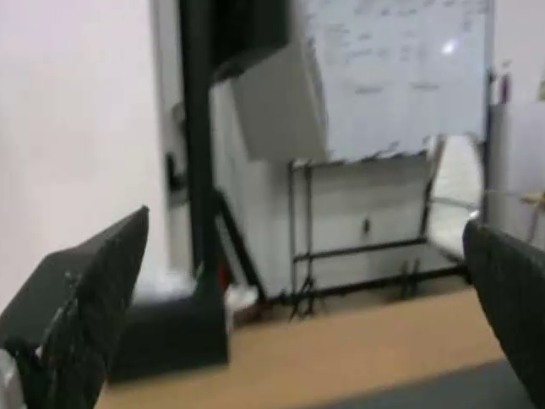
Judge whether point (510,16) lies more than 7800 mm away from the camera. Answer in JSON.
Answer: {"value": false}
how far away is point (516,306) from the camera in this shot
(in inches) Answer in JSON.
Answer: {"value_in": 3.9}
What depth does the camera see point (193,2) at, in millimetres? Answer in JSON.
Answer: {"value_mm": 831}
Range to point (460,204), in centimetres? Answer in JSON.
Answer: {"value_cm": 232.2}
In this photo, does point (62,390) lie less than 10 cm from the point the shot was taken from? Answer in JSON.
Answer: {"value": true}
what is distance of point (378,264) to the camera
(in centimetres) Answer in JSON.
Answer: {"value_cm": 340.7}
